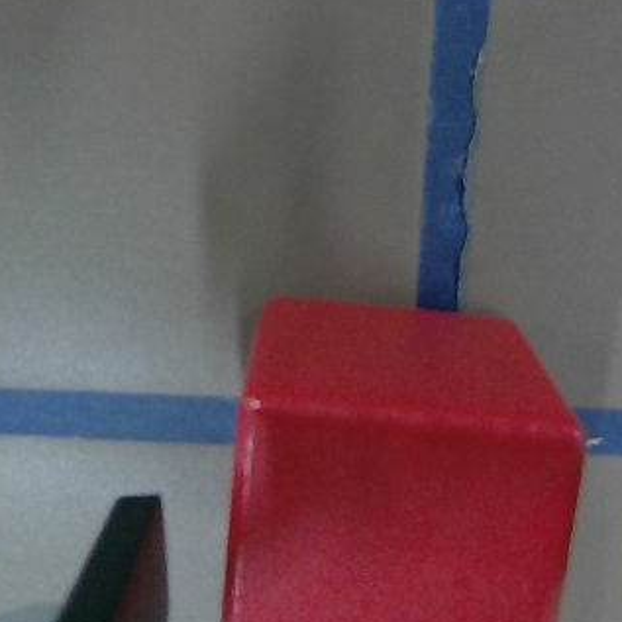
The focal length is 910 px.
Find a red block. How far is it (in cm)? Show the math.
Pixel: (411, 450)
Edge pixels: (234, 480), (574, 506)
Size in the image = √((574 − 234)² + (506 − 480)²) = 341 px
Physical size ≈ 4.8 cm
Depth = focal length × physical size ÷ size in the image = 910 × 4.8 ÷ 341 = 12.8 cm
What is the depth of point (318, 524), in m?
0.129
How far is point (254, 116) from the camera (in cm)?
16.7
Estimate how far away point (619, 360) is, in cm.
17.5
